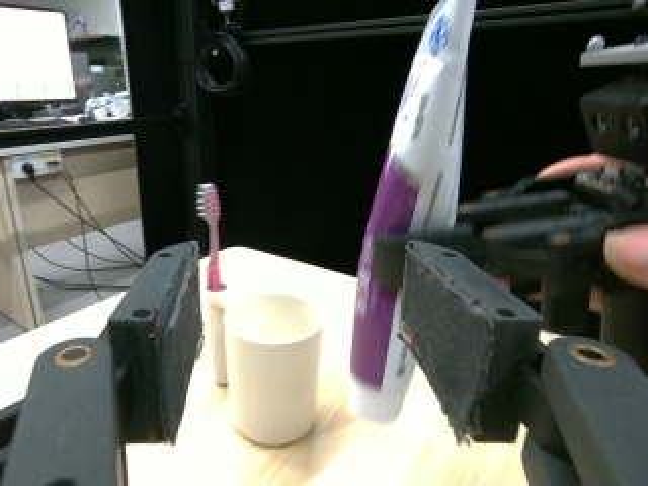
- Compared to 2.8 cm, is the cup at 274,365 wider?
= yep
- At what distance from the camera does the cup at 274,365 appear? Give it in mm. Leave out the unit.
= 302
